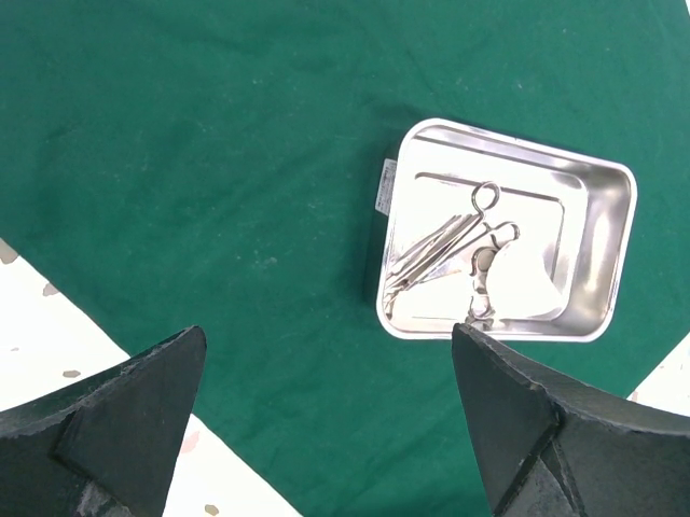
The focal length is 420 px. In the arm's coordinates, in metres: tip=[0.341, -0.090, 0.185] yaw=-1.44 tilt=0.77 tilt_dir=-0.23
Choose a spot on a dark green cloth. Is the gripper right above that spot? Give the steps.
Dark green cloth: pixel (192, 145)
Where the gripper would land: (260, 265)
Error right in the picture ≈ -0.044 m
Error up in the picture ≈ 0.082 m
Picture right, in the arm's axes = (cos(yaw), sin(yaw)) = (cos(-1.44), sin(-1.44)) = (0.130, -0.991)
Picture up, in the arm's axes = (-sin(yaw), cos(yaw)) = (0.991, 0.130)
Move = error right × picture right + error up × picture up = -0.044 × (0.130, -0.991) + 0.082 × (0.991, 0.130) = (0.076, 0.054) m
Target = tip + move = (0.341, -0.090) + (0.076, 0.054) = (0.417, -0.036) m
Length of the move = √(0.076² + 0.054²) = 0.093 m
Lined up (within 0.02 m)? 0.093 ≥ 0.02, so no
